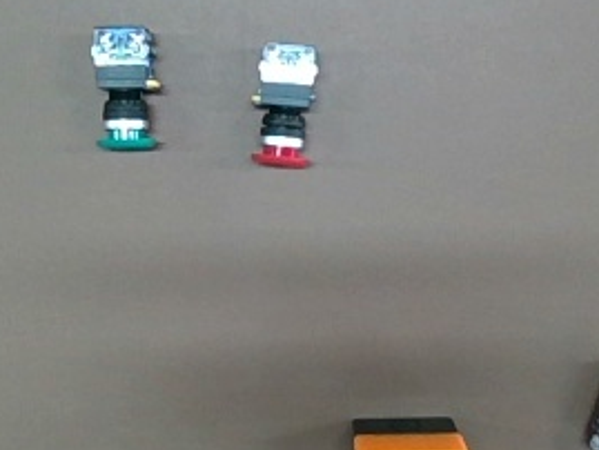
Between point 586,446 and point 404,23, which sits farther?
point 586,446

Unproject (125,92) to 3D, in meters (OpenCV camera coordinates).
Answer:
(-0.112, -0.086, 0.557)

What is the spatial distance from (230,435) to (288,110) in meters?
0.231

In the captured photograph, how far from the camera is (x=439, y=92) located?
57.5 cm

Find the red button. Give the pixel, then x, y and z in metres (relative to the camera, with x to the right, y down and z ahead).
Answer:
(286, 105), at (-0.008, -0.077, 0.553)

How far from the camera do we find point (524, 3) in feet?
1.857

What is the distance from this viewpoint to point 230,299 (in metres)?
0.597

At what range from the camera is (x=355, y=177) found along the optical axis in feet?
1.916

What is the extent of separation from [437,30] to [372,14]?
0.044 meters

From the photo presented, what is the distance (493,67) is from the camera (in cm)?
57.2

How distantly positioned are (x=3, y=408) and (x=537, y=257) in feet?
1.266

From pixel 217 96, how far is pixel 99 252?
134mm

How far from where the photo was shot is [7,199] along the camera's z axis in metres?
0.590

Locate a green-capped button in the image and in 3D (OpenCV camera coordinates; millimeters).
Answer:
(121, 92), at (-115, -86, 557)

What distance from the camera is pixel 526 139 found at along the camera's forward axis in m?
0.578

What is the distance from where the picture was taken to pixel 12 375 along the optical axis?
1.990 feet

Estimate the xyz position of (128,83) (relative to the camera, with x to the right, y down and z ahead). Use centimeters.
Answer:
(-11.0, -9.1, 55.1)
